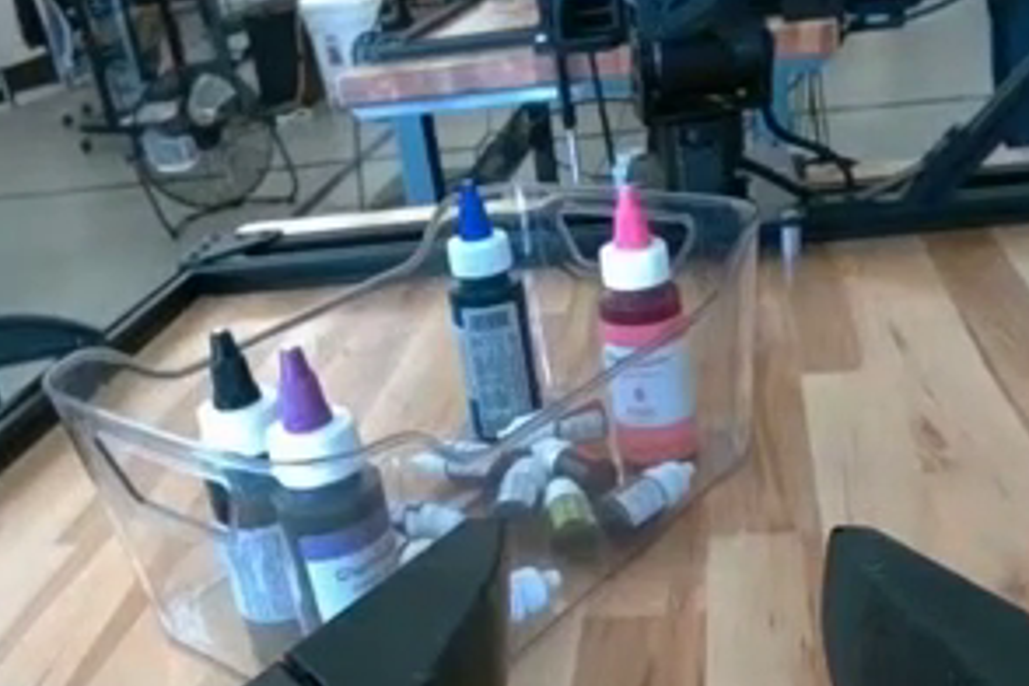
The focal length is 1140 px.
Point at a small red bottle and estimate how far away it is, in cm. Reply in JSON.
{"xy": [642, 316], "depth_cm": 46.1}
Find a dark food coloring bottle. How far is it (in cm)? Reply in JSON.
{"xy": [334, 502], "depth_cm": 36.5}
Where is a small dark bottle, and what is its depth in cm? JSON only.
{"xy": [481, 257], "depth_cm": 50.3}
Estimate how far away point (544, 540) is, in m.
0.419
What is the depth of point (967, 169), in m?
0.757
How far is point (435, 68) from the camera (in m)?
1.288
